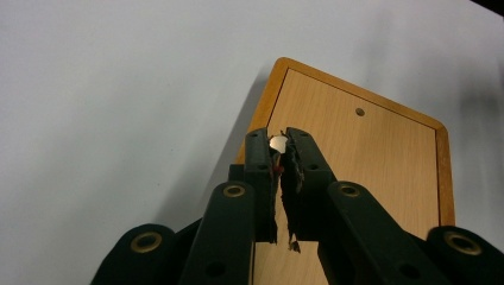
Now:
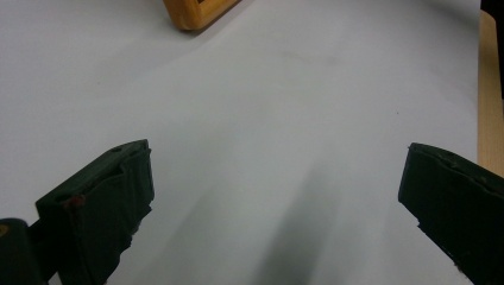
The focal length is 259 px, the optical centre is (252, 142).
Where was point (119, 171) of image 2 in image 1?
on the gripper
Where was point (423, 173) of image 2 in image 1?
on the gripper
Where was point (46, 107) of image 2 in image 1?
out of view
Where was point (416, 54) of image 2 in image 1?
[468, 205]
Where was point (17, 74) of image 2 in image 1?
out of view
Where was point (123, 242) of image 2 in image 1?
on the gripper
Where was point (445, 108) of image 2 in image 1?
out of view
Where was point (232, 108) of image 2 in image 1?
out of view
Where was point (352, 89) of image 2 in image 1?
out of view
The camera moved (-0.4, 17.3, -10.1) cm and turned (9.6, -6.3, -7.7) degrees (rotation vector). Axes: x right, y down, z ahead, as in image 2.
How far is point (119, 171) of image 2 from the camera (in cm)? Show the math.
Match in image 1: it moves with the camera, so can't triangulate
Depth by eye ≈ 7.1 cm
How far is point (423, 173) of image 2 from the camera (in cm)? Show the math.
Match in image 1: it moves with the camera, so can't triangulate
Depth by eye ≈ 7.8 cm
